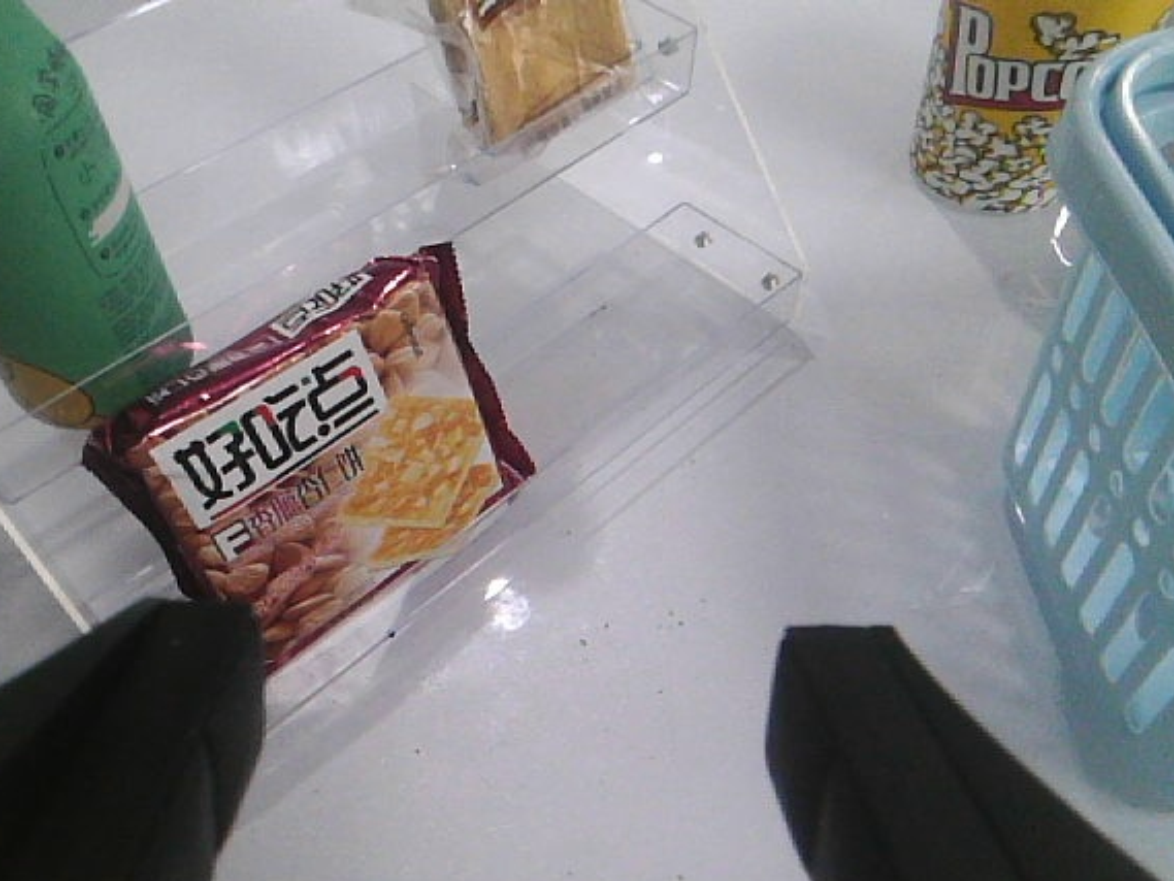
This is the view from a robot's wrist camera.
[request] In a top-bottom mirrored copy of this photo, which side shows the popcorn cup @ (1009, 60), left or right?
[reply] right
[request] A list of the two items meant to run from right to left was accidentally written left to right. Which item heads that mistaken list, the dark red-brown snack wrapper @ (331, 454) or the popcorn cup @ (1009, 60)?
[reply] the dark red-brown snack wrapper
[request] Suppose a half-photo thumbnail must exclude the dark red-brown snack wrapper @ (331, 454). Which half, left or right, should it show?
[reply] right
